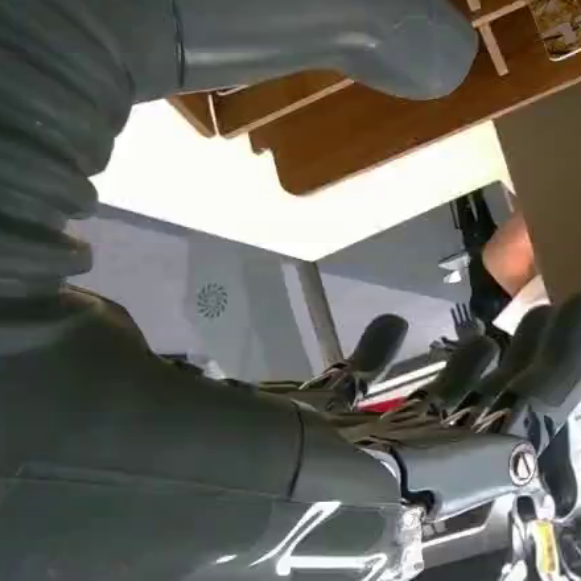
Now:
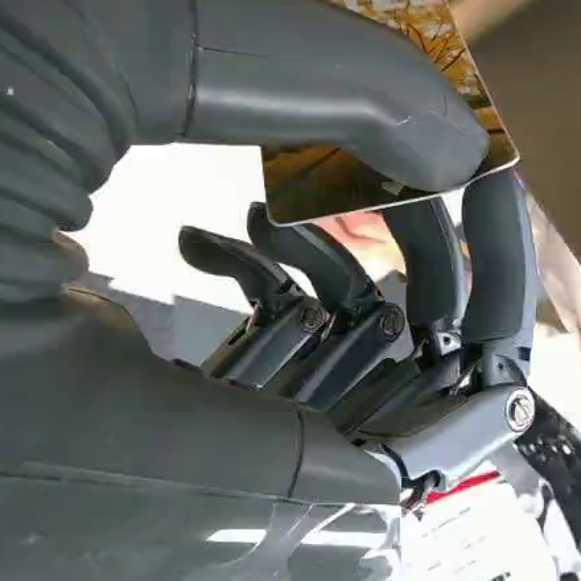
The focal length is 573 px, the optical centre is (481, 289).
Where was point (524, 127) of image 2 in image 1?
[541, 165]
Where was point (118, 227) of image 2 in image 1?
[136, 173]
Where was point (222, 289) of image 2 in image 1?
[234, 226]
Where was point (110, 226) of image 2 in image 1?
[128, 172]
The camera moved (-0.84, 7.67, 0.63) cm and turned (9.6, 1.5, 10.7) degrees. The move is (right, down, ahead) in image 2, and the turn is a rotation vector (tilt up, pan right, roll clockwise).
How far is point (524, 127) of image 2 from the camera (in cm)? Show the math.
Same point in image 1: (541, 165)
Lens distortion: small
Without the rotation = (541, 165) rotated by (-9.6, -1.5, -10.7) degrees = (510, 255)
Disparity in y = 255 - 127 = 128 px
Pixels from centre = 255 - 289 = -34 px
Depth = (focal length * move down - pixels from centre * move ahead) / disparity = (573 * 7.67 - (-34) * 0.63) / 128 = (4394.91 - (-21.42)) / 128 = 4416.33 / 128 = 34.5 cm
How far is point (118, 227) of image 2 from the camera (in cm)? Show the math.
Same point in image 1: (136, 173)
Lens distortion: small
Without the rotation = (136, 173) rotated by (-9.6, -1.5, -10.7) degrees = (112, 336)
Disparity in y = 336 - 227 = 109 px
Pixels from centre = 336 - 289 = 47 px
Depth = (focal length * move down - pixels from centre * move ahead) / disparity = (573 * 7.67 - 47 * 0.63) / 109 = (4394.91 - 29.61) / 109 = 4365.3 / 109 = 40.0 cm
